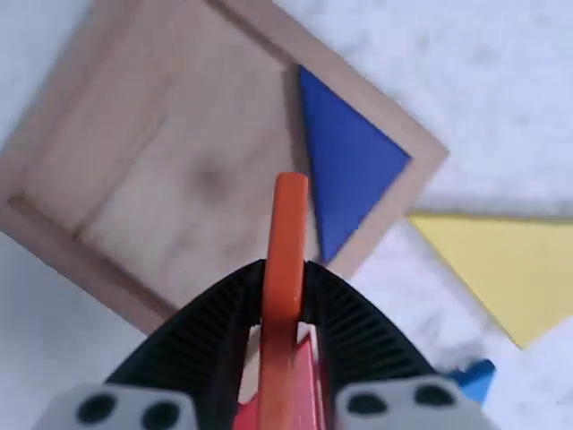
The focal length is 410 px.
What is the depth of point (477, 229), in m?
0.153
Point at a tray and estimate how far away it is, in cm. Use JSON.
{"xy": [161, 152], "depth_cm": 14.9}
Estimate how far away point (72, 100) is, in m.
0.145
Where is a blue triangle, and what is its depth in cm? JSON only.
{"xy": [346, 166], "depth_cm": 14.6}
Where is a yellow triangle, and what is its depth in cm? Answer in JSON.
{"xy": [500, 270], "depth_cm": 15.5}
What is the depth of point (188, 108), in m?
0.146
